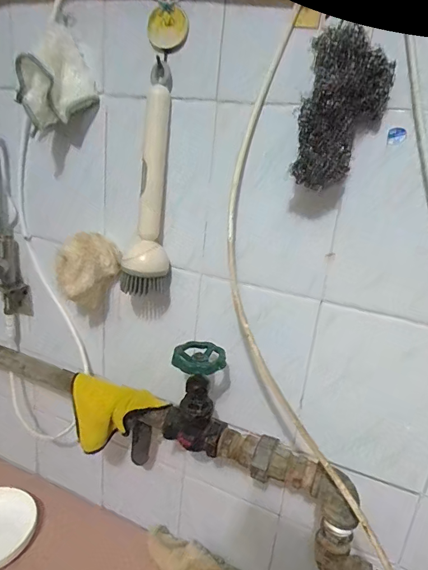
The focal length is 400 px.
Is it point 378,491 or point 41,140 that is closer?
point 378,491

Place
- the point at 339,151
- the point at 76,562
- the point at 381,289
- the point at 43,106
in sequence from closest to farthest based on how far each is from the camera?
the point at 339,151
the point at 381,289
the point at 43,106
the point at 76,562

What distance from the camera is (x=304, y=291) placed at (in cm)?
45.6

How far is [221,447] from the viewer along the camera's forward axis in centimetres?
45.9

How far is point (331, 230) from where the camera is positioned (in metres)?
0.428

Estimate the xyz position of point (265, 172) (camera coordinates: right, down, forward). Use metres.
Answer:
(0.057, -0.124, 0.437)

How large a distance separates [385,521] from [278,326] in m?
0.273

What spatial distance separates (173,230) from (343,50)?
268mm

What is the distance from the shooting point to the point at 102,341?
2.033 feet

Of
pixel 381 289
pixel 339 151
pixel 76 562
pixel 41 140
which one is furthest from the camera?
pixel 76 562

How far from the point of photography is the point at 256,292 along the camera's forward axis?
475mm

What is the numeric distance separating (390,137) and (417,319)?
185 mm

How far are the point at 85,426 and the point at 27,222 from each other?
0.327 meters

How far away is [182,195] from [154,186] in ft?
0.116

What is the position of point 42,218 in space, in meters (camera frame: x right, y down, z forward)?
(-0.264, -0.103, 0.611)

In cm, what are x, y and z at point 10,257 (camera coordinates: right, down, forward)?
(-31.7, -4.2, 61.6)

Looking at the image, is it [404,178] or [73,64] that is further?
[73,64]

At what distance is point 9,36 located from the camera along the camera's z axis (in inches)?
21.93

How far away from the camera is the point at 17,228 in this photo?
0.629 m

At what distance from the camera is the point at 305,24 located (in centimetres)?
38.5

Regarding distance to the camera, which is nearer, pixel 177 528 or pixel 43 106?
pixel 43 106

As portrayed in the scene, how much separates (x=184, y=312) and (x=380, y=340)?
0.800 feet

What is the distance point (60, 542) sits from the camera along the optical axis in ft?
2.112
